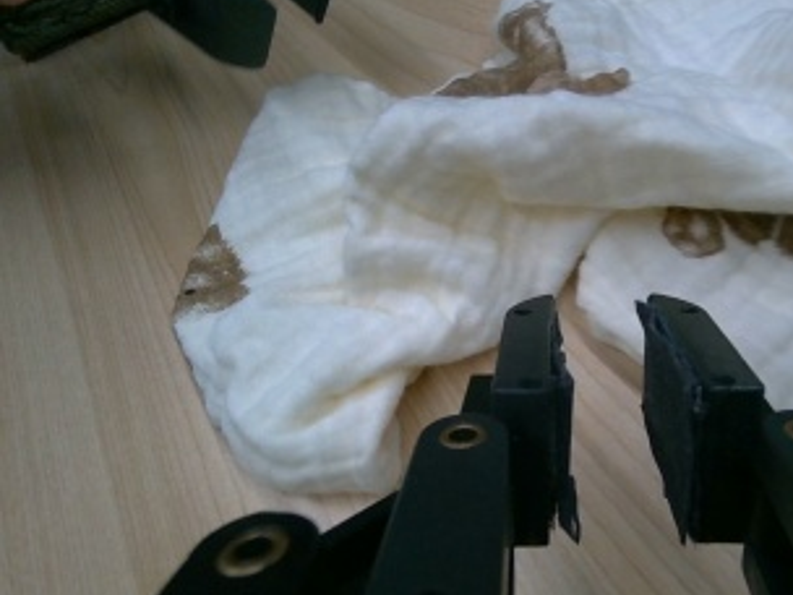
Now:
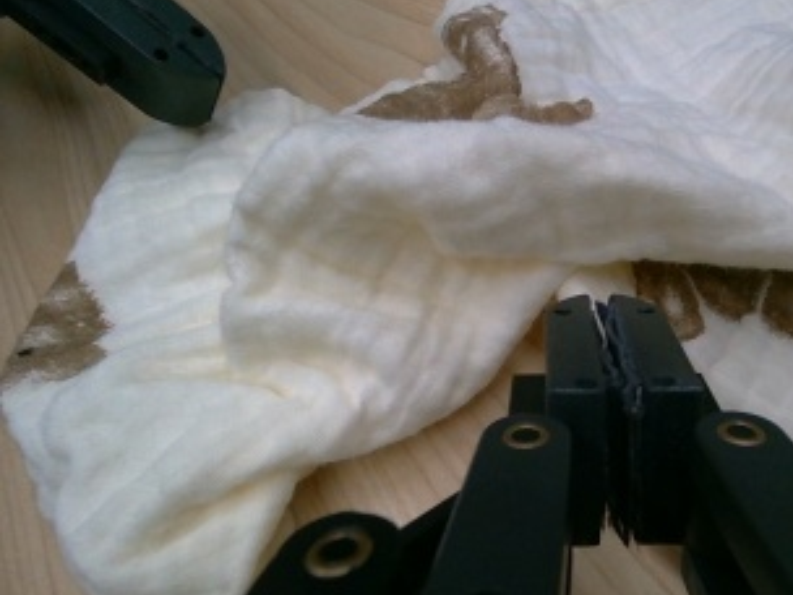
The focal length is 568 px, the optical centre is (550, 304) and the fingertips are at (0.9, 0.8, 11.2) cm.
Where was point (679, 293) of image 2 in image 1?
[705, 220]
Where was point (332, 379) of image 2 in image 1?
[430, 301]
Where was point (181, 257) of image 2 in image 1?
[300, 217]
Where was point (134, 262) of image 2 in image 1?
[263, 222]
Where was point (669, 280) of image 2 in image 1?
[696, 211]
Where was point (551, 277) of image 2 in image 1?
[594, 220]
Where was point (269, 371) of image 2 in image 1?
[379, 298]
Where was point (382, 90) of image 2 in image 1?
[455, 82]
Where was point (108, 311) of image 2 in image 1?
[245, 262]
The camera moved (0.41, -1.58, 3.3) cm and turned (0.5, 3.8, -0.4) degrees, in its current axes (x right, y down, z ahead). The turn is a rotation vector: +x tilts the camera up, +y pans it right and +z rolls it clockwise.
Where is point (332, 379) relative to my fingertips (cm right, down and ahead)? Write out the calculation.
Match in image 1: (430, 301)
Lens distortion: small
Without the rotation = (430, 301) rotated by (-0.5, -3.8, 0.4) degrees = (390, 305)
Parallax in y = 305 - 379 = -74 px
Pixels from centre = 305 - 304 = 1 px
Depth = (focal length * move down - pixels from centre * move ahead) / parallax = (568 * (-1.58) - 1 * 3.3) / (-74) = (-897.44 - 3.3) / (-74) = -900.74 / (-74) = 12.2 cm
Right of the camera = (x - centre x) * depth / focal length = (332 - 550) * 12.2 / 568 = -4.7 cm
Down from the camera = (y - centre y) * depth / focal length = (379 - 304) * 12.2 / 568 = 1.6 cm
From the fingertips = (right, down, depth) - fingertips = (-4.7, 1.6, 12.2) - (0.9, 0.8, 11.2) = (-5.6, 0.8, 1.0) cm
If I closed now, would that point be between the fingertips? no
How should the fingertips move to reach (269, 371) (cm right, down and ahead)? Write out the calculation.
Match in image 1: (379, 298)
Lens distortion: small
Without the rotation = (379, 298) rotated by (-0.5, -3.8, 0.4) degrees = (337, 302)
Parallax in y = 302 - 371 = -69 px
Pixels from centre = 302 - 304 = -2 px
Depth = (focal length * move down - pixels from centre * move ahead) / parallax = (568 * (-1.58) - (-2) * 3.3) / (-69) = (-897.44 - (-6.6)) / (-69) = -890.84 / (-69) = 12.9 cm
Right of the camera = (x - centre x) * depth / focal length = (269 - 550) * 12.9 / 568 = -6.4 cm
Down from the camera = (y - centre y) * depth / focal length = (371 - 304) * 12.9 / 568 = 1.5 cm
From the fingertips = (right, down, depth) - fingertips = (-6.4, 1.5, 12.9) - (0.9, 0.8, 11.2) = (-7.3, 0.7, 1.7) cm
If I closed now, would that point be between the fingertips? no
